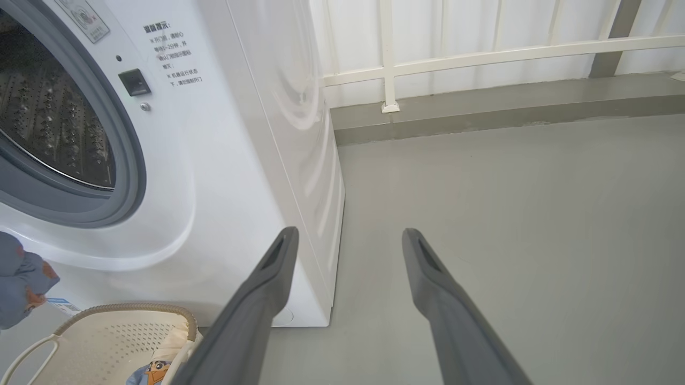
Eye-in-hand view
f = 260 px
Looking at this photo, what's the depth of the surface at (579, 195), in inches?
Approximately 24.2 inches.
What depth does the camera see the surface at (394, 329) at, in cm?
Approximately 45.9 centimetres.
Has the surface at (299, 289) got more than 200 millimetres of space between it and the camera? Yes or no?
Yes.
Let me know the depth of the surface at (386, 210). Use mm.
Approximately 703 millimetres.
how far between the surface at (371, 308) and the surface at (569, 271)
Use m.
Approximately 0.375 metres.
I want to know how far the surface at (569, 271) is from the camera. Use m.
Approximately 0.476 metres.
